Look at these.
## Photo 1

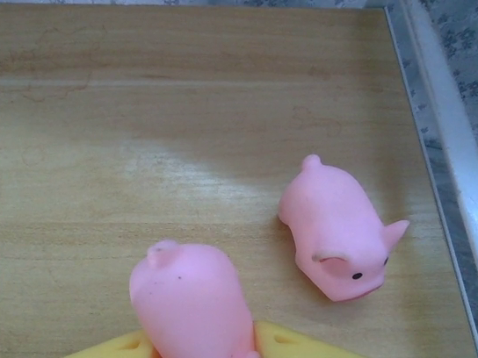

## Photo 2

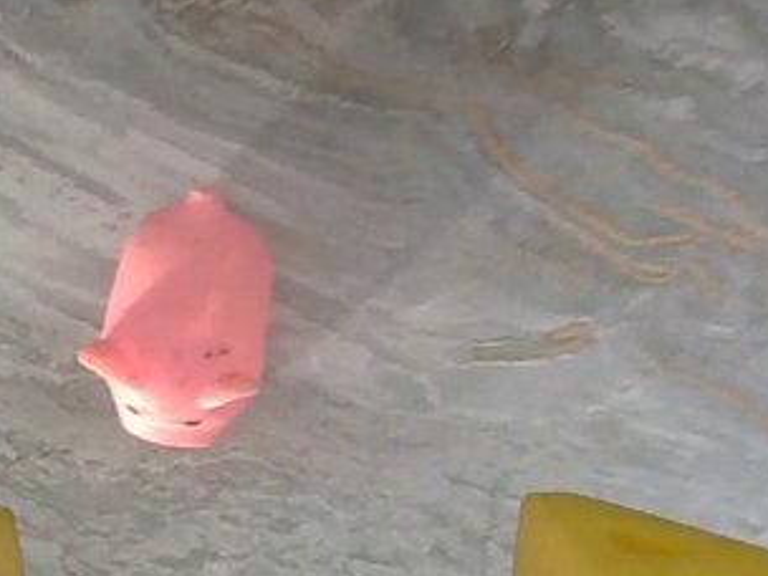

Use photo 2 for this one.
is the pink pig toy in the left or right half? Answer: Left.
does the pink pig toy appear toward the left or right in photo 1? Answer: Right.
